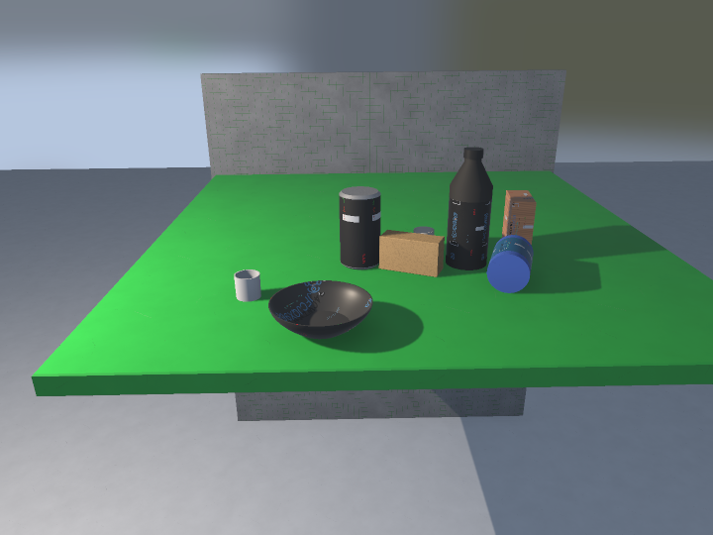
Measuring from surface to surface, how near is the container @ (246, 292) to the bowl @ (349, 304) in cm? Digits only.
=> 6
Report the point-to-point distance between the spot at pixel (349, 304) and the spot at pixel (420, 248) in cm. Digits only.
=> 17
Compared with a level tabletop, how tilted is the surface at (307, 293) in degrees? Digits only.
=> 50
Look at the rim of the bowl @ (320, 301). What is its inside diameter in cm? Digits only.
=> 13
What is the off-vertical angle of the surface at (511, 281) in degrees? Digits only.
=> 0
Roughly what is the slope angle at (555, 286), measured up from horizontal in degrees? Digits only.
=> 0
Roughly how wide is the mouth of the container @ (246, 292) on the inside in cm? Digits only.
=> 3
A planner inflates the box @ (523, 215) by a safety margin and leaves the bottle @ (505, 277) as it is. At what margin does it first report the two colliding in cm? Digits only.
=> 3
